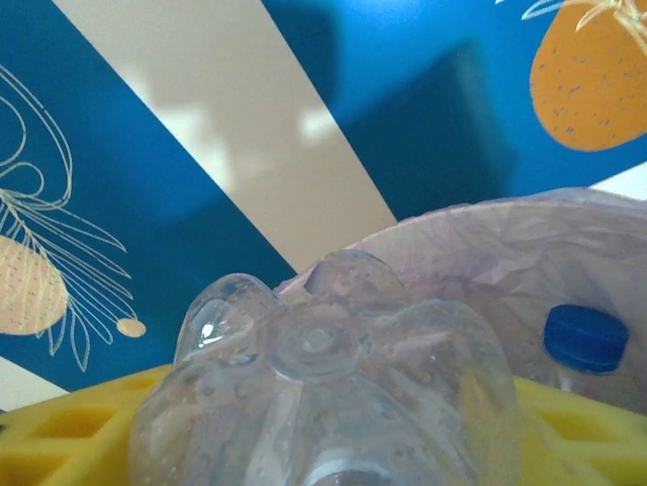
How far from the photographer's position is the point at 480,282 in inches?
8.22

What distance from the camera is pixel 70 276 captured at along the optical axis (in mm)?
436

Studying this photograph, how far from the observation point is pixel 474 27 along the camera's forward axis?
11.30 inches

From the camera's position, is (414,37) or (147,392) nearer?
(147,392)

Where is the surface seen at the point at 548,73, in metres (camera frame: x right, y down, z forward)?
(0.177, -0.132, 0.307)

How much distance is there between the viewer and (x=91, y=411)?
7.2 cm

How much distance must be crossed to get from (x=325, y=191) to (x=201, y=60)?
15.0cm

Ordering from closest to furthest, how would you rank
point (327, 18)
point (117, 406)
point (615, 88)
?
point (117, 406), point (327, 18), point (615, 88)

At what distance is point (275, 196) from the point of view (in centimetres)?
37.5

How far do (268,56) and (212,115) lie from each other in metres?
0.067

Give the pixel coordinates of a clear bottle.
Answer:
(324, 354)

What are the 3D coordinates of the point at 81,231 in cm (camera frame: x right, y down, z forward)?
(-24.1, -1.2, 39.6)

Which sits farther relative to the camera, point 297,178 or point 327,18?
point 297,178

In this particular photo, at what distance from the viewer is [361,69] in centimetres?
30.4

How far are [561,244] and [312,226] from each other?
251mm

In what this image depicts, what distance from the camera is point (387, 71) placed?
1.001 ft

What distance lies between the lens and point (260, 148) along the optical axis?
34.4 cm

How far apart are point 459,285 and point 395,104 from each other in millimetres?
173
